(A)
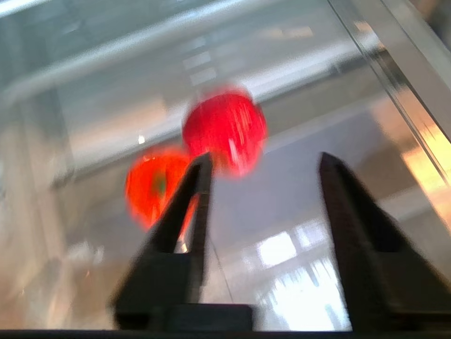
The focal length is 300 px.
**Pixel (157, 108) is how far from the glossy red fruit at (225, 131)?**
Approximately 13.7cm.

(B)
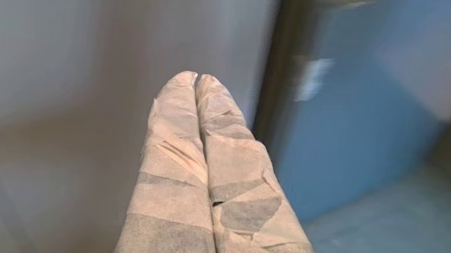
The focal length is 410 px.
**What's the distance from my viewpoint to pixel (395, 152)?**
132.4cm.

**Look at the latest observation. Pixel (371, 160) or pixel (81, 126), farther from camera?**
Pixel (371, 160) is deeper.

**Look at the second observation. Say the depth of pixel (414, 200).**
That's 145.3cm.

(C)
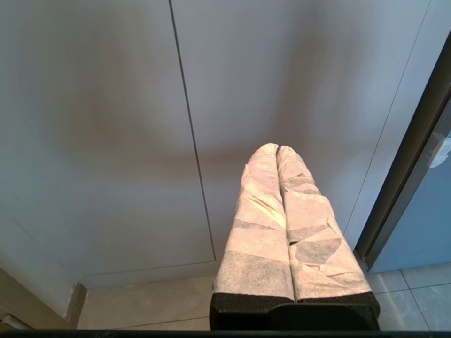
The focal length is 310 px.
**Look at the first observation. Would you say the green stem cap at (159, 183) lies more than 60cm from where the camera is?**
No.

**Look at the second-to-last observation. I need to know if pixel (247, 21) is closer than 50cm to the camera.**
No.

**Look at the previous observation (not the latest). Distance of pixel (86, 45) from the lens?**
It's about 56.7cm away.

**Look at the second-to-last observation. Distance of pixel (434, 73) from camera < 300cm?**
Yes.

